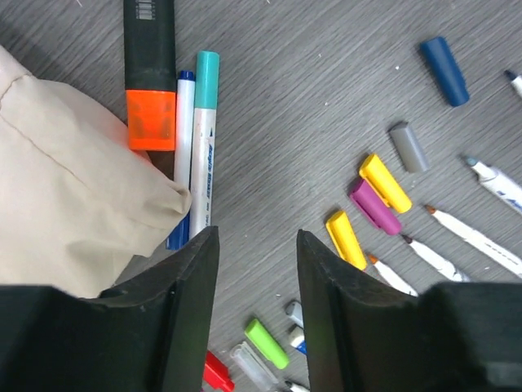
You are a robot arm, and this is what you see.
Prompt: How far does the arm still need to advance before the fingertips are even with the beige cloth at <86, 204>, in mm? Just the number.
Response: 11

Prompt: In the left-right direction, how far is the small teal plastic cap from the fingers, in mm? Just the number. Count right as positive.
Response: -27

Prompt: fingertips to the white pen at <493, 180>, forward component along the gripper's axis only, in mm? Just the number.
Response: 51

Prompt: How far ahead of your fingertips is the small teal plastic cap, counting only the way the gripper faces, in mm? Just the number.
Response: 81

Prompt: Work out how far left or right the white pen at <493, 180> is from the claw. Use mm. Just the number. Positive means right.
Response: +146

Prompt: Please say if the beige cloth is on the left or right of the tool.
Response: left

